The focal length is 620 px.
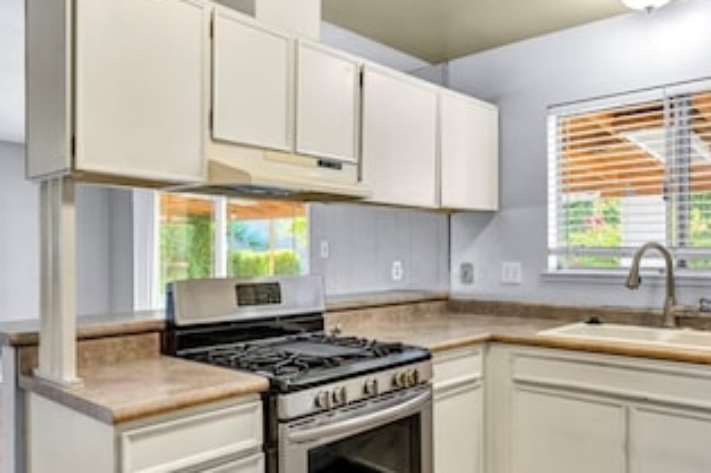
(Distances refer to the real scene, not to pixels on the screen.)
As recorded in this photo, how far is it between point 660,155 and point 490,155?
0.82m

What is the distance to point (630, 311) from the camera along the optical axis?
2954 millimetres

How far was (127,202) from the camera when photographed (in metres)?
6.57

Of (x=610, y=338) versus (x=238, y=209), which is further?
(x=238, y=209)

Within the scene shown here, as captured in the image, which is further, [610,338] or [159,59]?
[610,338]

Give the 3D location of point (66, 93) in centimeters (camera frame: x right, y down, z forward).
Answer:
(-77, -38, 160)

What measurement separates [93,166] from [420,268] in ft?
8.20

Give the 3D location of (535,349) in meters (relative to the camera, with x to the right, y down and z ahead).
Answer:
(0.75, 0.48, 2.63)

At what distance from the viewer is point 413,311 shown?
10.8ft

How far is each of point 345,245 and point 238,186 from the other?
215 cm

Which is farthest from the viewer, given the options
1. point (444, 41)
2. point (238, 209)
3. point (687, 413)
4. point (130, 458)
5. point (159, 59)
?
point (238, 209)

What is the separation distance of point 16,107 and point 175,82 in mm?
3420

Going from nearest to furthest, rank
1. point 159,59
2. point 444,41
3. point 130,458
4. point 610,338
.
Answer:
point 130,458, point 159,59, point 610,338, point 444,41

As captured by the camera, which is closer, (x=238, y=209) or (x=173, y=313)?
(x=173, y=313)

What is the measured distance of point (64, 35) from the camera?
5.26ft

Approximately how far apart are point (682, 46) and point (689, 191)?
66cm

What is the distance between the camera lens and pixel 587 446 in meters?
2.47

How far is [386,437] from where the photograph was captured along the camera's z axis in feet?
7.01

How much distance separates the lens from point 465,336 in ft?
8.78

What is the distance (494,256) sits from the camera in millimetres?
3519

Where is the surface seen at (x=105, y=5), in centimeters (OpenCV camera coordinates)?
(-69, -63, 168)

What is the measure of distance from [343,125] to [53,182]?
1195mm

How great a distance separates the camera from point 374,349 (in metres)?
2.25
